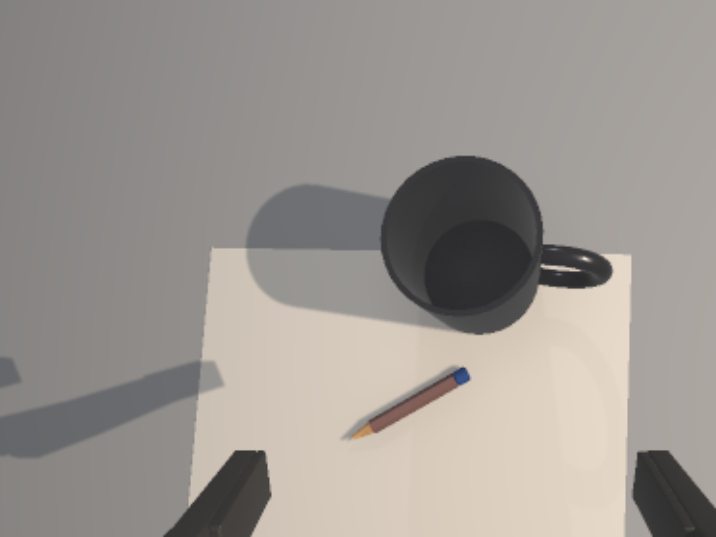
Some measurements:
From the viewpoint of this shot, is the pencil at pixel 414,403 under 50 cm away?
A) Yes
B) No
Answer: A
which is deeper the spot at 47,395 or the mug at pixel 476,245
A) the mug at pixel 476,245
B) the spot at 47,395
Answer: B
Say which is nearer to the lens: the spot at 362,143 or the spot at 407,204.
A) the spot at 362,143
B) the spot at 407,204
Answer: B
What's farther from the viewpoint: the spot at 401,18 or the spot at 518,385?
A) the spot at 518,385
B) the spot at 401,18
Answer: B
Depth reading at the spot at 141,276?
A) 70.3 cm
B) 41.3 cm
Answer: B
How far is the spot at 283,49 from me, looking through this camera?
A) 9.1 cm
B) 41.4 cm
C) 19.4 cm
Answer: B
